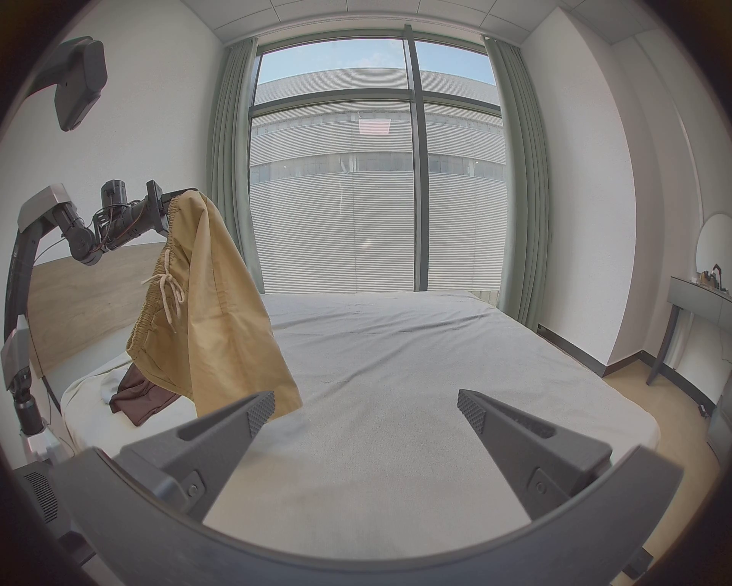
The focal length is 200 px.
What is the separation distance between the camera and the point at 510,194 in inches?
48.05

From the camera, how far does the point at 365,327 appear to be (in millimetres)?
888

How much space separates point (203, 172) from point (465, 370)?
2094mm

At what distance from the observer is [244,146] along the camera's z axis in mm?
1168

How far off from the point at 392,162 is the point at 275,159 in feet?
3.22

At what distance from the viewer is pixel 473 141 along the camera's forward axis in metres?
1.25

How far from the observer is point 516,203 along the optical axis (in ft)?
3.96

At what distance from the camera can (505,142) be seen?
113.1 cm

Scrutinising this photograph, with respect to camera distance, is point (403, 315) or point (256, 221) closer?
point (403, 315)

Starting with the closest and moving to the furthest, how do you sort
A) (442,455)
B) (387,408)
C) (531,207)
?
(442,455) < (387,408) < (531,207)

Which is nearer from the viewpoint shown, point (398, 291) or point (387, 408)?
point (387, 408)

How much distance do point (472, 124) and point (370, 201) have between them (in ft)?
3.82

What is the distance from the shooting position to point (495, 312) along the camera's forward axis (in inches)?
39.32

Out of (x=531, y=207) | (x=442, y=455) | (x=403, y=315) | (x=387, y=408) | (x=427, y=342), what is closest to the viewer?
(x=442, y=455)

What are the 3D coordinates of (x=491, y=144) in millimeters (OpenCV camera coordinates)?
(1073, -1263, 1241)

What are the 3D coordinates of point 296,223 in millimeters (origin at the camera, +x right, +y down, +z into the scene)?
(-568, -569, 1514)

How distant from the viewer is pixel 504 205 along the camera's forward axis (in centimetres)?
134.5

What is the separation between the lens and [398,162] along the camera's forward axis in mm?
1395

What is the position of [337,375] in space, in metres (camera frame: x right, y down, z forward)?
(-0.082, 0.244, 0.559)

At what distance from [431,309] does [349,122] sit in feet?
5.25

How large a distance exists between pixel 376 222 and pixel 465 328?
105.9 cm

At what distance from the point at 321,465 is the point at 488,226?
177.3cm

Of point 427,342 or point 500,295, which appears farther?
point 500,295
